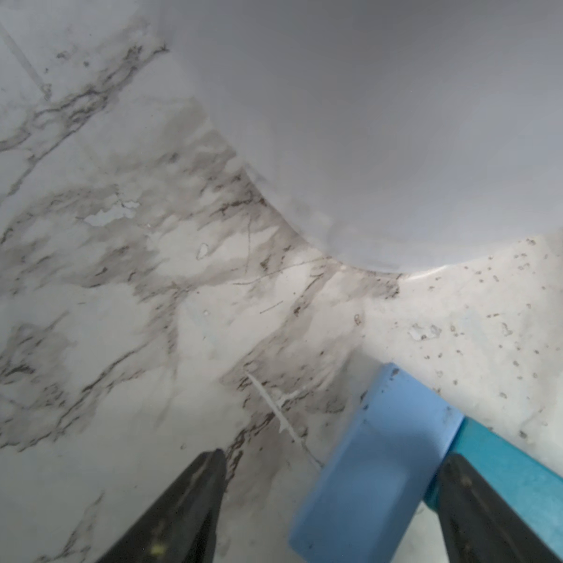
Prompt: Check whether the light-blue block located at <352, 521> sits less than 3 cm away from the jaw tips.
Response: Yes

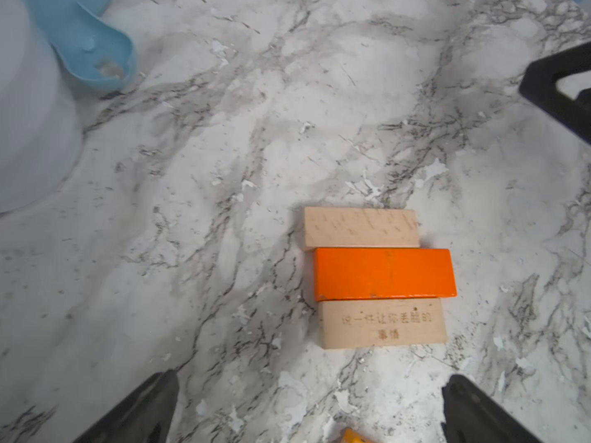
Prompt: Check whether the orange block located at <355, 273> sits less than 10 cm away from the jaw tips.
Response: Yes

